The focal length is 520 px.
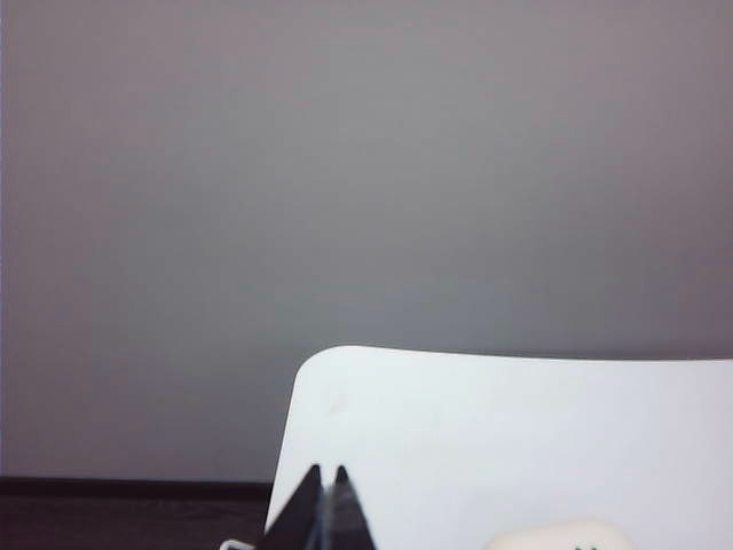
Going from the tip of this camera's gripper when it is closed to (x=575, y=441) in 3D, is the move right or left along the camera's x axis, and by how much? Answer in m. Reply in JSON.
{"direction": "right", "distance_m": 0.162}

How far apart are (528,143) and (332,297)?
1.198 feet

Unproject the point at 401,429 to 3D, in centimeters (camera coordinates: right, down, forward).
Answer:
(2.0, 12.1, 41.1)

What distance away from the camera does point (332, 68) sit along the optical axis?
63.9 centimetres

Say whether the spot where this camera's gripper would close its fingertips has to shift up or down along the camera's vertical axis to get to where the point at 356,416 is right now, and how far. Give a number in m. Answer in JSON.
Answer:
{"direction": "down", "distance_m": 0.076}

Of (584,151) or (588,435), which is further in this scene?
(584,151)

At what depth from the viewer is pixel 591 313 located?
865 mm

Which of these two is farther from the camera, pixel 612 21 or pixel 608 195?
pixel 608 195

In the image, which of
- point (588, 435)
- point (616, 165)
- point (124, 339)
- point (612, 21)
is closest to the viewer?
point (588, 435)

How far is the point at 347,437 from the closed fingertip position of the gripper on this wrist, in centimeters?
32.0

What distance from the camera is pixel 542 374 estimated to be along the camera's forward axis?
47.2 cm

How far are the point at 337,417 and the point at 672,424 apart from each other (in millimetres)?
269

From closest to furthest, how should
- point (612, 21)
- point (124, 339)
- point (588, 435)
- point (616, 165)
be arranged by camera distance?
point (588, 435) → point (612, 21) → point (616, 165) → point (124, 339)

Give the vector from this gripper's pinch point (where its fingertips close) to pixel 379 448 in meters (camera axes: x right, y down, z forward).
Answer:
(0.012, 0.092, 0.299)

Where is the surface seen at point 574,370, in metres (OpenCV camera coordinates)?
(0.180, 0.086, 0.475)

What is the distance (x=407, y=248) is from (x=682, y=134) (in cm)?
40.5

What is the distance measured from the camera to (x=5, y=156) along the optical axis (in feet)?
2.197

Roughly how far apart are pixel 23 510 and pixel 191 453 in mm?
371

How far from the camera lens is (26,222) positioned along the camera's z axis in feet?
2.377

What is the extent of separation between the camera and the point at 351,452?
391 millimetres

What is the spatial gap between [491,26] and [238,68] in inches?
12.16

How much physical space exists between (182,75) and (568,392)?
0.556 metres

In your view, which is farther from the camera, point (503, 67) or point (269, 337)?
point (269, 337)

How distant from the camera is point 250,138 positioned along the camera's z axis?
0.678 meters

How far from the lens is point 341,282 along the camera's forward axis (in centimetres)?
80.5

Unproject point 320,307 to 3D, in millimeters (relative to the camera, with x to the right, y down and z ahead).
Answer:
(-90, 50, 827)

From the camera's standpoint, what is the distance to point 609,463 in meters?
0.383
